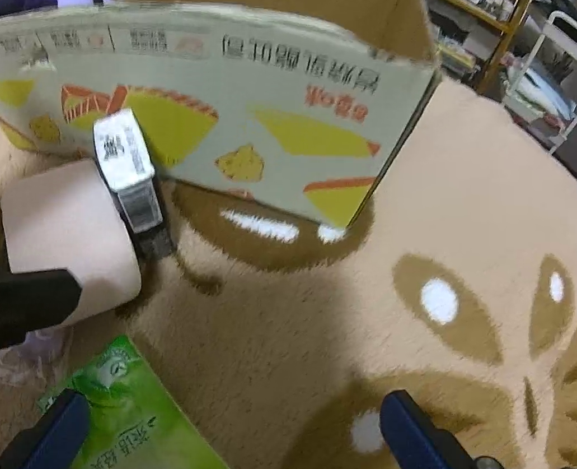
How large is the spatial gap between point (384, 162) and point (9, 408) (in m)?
0.220

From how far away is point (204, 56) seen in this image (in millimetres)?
117

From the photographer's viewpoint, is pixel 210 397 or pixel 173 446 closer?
pixel 173 446

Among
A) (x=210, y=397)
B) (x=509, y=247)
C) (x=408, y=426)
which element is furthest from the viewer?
(x=509, y=247)

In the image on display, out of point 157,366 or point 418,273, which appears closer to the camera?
point 157,366

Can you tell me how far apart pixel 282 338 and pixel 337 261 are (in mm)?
53

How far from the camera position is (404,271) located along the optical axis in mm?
192

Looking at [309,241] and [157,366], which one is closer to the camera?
[157,366]

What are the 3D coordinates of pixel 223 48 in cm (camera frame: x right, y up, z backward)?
(-2.1, 6.9, -11.2)

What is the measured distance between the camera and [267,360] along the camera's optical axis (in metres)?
0.155

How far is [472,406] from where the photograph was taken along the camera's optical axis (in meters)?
0.157

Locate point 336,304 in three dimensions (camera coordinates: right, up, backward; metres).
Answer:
(0.025, -0.035, -0.175)

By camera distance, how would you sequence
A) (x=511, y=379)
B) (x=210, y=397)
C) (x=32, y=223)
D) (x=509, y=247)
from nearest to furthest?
(x=32, y=223) < (x=210, y=397) < (x=511, y=379) < (x=509, y=247)

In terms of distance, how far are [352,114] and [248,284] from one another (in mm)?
97

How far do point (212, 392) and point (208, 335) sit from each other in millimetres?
28

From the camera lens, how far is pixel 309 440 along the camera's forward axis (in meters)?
0.138

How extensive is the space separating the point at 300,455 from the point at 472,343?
118mm

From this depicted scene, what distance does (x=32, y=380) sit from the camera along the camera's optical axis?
12.7 cm

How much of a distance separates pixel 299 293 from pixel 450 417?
10.8 cm

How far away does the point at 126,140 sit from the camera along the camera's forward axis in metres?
0.128

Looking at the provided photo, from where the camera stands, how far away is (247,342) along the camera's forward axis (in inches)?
6.21

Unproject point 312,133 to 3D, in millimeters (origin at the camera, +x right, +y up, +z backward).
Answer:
(11, 43, -141)

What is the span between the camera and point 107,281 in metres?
0.120
